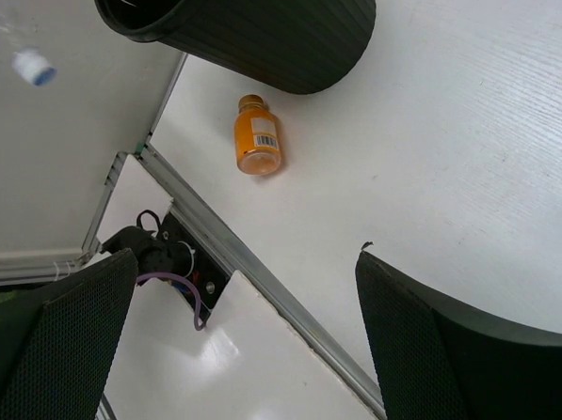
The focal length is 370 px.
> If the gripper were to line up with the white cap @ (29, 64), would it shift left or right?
left
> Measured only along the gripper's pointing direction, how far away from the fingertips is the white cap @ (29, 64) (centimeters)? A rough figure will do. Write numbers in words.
twenty-four centimetres
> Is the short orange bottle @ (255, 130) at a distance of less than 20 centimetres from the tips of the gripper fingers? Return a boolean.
false
